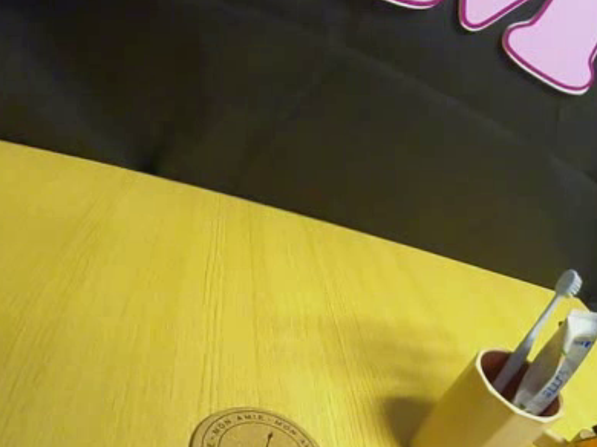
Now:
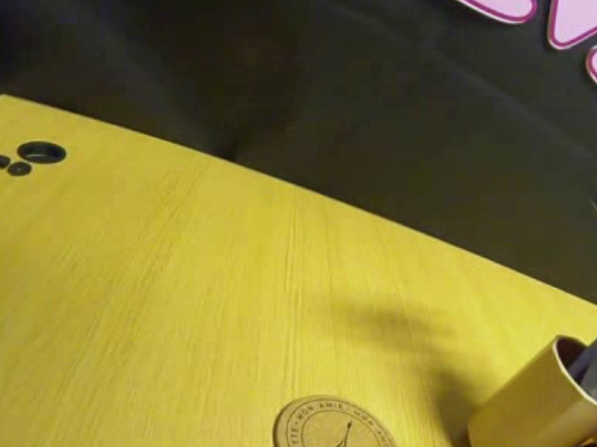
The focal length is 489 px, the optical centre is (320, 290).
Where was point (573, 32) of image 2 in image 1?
[486, 13]
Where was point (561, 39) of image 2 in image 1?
[473, 20]
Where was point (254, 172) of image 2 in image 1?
[177, 183]
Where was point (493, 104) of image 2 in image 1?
[411, 94]
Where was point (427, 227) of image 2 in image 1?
[359, 224]
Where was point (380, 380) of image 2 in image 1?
[306, 388]
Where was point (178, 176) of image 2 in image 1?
[97, 194]
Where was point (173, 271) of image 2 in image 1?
[88, 290]
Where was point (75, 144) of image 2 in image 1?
out of view
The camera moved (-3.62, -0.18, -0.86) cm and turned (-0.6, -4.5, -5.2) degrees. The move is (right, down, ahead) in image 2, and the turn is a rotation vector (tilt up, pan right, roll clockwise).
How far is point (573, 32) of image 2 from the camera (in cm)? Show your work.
Same point in image 1: (486, 13)
Lens distortion: too large to triangulate
Estimated depth: about 43.4 cm
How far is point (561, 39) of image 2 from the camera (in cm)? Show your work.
Same point in image 1: (473, 20)
Lens distortion: too large to triangulate
Estimated depth: about 44.2 cm
